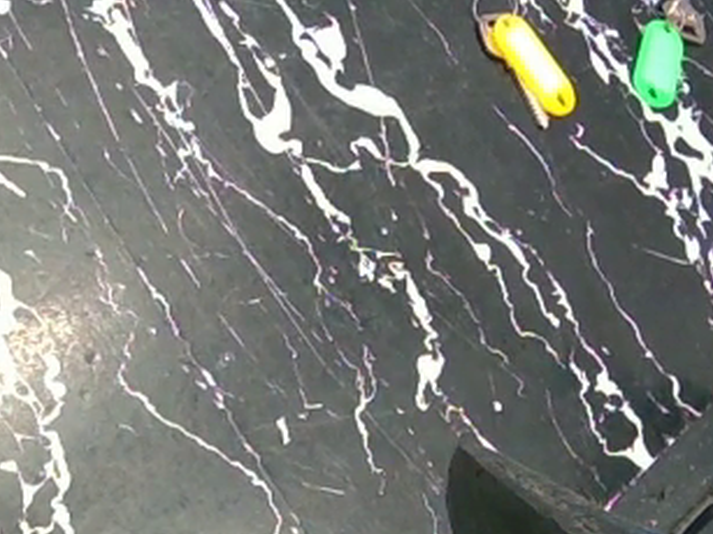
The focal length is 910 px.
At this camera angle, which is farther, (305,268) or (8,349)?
(305,268)

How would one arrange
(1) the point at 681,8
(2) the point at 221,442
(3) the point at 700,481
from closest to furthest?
(2) the point at 221,442 → (3) the point at 700,481 → (1) the point at 681,8

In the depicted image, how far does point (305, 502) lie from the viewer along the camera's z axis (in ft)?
0.922

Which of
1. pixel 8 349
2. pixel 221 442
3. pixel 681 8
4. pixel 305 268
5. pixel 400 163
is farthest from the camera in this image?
pixel 681 8

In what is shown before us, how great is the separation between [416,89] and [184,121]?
0.103 meters

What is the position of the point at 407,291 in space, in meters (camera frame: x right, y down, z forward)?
(0.017, 0.009, 0.333)

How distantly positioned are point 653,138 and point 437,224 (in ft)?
0.444

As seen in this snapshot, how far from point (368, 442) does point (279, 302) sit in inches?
2.14

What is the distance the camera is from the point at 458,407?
1.068ft

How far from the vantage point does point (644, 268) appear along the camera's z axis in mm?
400

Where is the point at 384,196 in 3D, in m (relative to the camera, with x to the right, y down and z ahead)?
(0.009, -0.025, 0.344)

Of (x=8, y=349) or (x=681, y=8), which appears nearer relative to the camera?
(x=8, y=349)

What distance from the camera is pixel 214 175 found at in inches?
12.16

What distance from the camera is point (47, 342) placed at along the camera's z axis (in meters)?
0.257

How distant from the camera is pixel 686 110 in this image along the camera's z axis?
0.454 m

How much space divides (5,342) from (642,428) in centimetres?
24.2

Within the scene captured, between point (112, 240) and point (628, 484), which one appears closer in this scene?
point (112, 240)

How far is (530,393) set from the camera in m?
0.344

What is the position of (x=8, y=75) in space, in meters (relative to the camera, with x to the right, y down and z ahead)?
(-0.111, -0.062, 0.282)

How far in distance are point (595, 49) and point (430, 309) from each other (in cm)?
17.0

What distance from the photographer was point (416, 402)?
12.47 inches

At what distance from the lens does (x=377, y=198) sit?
13.44 inches

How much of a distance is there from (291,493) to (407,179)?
0.429 feet
